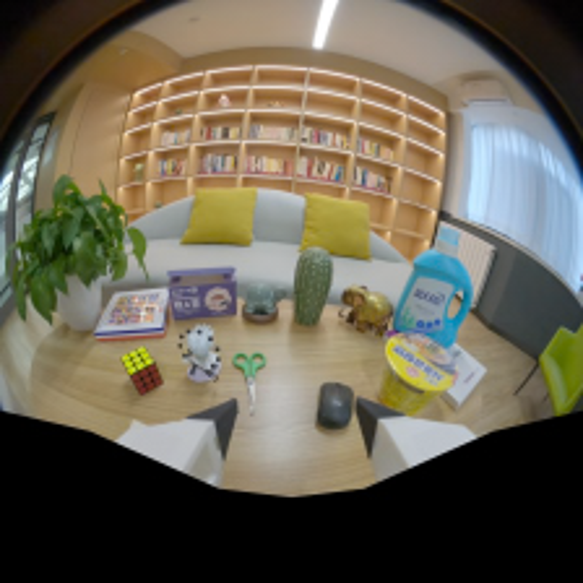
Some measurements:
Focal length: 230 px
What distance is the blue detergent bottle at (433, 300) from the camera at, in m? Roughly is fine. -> 0.46 m
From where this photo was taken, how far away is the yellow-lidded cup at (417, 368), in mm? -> 316 mm
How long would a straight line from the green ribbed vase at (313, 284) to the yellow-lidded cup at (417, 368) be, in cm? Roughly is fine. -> 28 cm
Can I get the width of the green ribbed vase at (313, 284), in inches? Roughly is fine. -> 3 in
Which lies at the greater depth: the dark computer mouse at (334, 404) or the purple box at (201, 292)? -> The purple box
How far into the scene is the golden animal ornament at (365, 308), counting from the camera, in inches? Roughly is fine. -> 21 in
